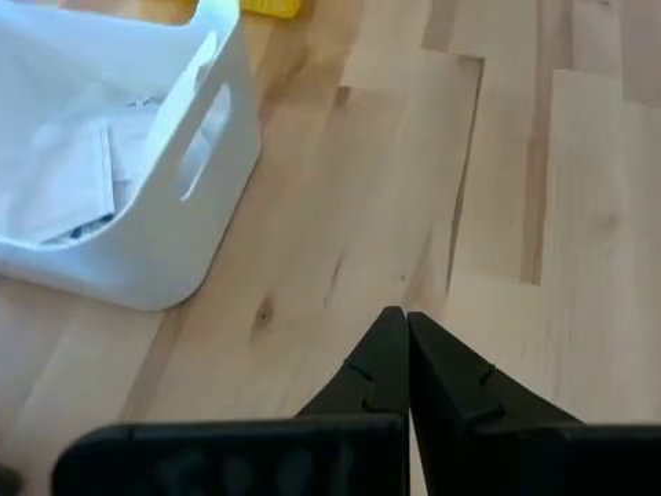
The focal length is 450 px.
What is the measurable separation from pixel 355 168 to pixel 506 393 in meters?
0.198

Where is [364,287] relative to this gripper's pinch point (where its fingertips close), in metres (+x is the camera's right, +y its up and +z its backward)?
(-0.003, 0.001, -0.110)

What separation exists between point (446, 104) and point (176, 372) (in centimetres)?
21.0

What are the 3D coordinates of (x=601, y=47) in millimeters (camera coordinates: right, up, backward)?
(179, 133, -279)

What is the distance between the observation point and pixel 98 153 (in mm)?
257

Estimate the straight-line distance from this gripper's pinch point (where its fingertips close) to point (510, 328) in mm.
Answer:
114

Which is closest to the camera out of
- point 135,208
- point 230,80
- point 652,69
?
point 135,208

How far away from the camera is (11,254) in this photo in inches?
6.26

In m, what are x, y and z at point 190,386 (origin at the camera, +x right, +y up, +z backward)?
(-0.062, -0.062, -0.204)

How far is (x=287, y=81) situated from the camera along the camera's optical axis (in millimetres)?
287

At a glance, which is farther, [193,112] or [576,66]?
[576,66]

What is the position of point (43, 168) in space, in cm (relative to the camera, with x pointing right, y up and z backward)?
(-15.8, 4.4, -26.0)

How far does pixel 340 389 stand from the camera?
6.7 centimetres

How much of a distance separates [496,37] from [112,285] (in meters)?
0.273

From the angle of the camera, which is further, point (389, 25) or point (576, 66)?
point (389, 25)

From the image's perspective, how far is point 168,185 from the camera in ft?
0.562

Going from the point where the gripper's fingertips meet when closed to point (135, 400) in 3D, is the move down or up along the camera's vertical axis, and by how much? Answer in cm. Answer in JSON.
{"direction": "down", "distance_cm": 4.7}

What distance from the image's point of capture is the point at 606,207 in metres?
0.225

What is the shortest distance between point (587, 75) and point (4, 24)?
1.119ft

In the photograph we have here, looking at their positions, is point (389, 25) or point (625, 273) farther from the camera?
point (389, 25)

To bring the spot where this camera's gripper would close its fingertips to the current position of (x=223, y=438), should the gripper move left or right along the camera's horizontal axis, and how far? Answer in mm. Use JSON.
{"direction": "left", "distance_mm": 28}

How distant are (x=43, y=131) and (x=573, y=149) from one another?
0.308 meters

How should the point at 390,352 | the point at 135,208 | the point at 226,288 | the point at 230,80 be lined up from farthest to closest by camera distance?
the point at 226,288 → the point at 230,80 → the point at 135,208 → the point at 390,352

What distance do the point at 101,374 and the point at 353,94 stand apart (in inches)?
8.04

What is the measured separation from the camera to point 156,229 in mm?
172

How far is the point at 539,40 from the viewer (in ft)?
0.939

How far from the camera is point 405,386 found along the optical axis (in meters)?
0.068
